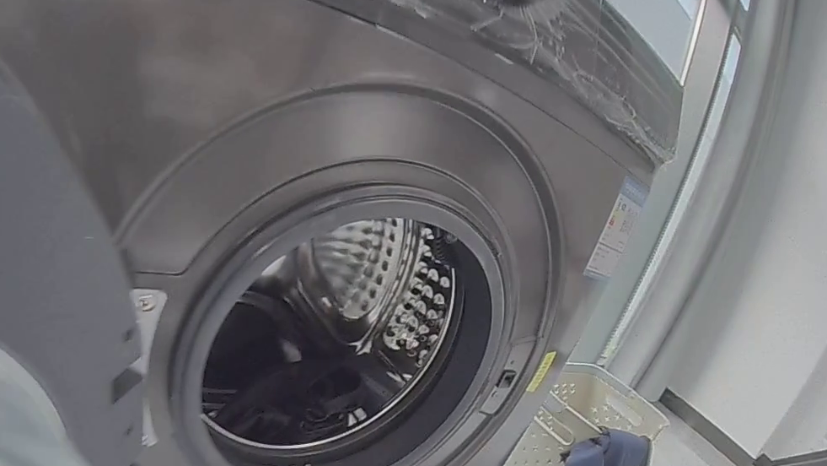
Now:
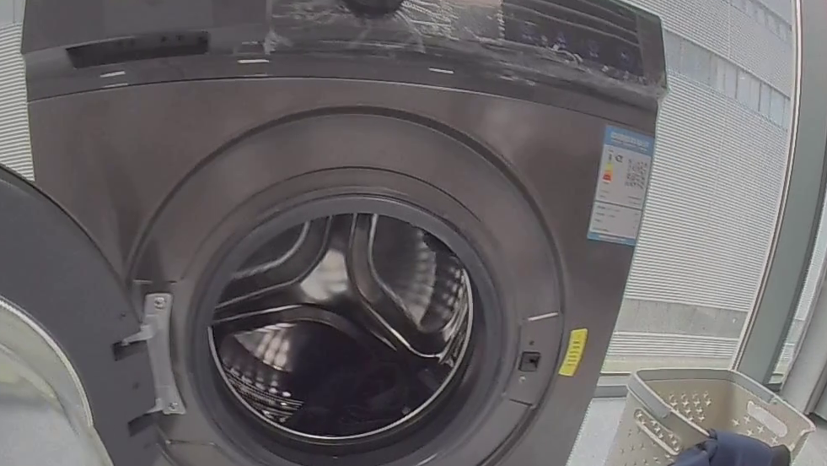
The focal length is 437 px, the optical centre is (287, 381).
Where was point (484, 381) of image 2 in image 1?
[456, 392]
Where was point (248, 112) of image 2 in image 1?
[340, 63]
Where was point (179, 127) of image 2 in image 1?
[242, 54]
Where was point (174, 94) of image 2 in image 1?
[250, 3]
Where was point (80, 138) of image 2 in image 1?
[73, 28]
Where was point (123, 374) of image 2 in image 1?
[117, 418]
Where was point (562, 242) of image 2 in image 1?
[564, 275]
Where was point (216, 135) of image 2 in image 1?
[290, 81]
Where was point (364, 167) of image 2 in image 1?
[434, 168]
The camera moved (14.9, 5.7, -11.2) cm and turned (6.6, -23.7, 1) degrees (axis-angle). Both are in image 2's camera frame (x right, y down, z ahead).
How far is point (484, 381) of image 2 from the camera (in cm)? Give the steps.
In image 1: (456, 392)
Lens distortion: too large to triangulate
Estimated depth ≈ 44.0 cm
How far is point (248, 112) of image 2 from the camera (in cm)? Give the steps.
In image 1: (340, 63)
Lens distortion: too large to triangulate
Estimated depth ≈ 31.9 cm
